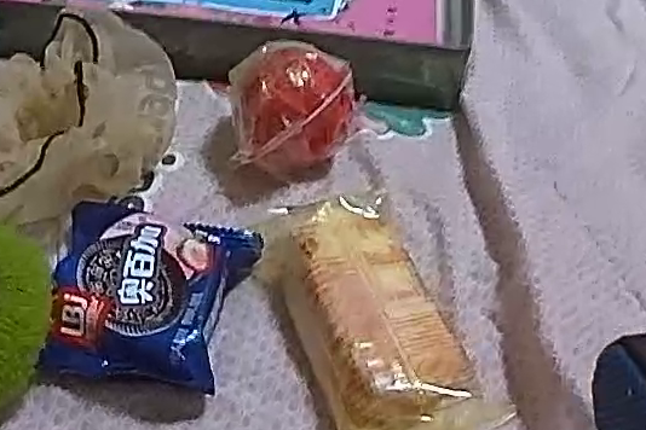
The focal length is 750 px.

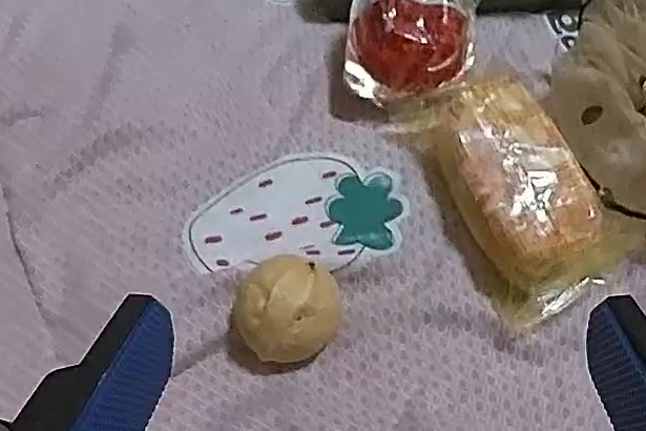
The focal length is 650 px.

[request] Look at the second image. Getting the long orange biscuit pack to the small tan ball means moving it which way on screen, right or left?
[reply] left
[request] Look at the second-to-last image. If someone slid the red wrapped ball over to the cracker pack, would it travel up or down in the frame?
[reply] down
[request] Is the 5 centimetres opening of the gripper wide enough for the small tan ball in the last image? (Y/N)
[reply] Y
